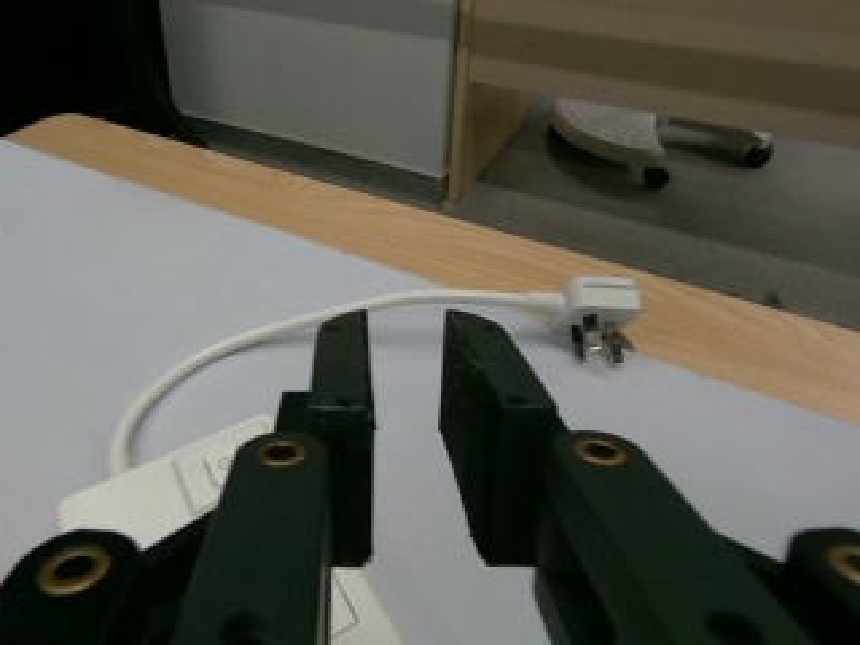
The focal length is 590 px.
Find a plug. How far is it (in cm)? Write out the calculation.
Position in the image: (600, 310)
Endpoints: (583, 359), (605, 276)
Apparent span = sqrt((605 - 583)^2 + (359 - 276)^2) = 86 px
True span ≈ 4.3 cm
Distance = focal length * true span / apparent span = 590 * 4.3 / 86 = 29.5 cm
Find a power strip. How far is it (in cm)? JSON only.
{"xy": [141, 503], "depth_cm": 20.9}
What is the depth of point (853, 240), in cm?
138.1
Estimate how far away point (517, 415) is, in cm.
7.5
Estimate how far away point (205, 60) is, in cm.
167.1
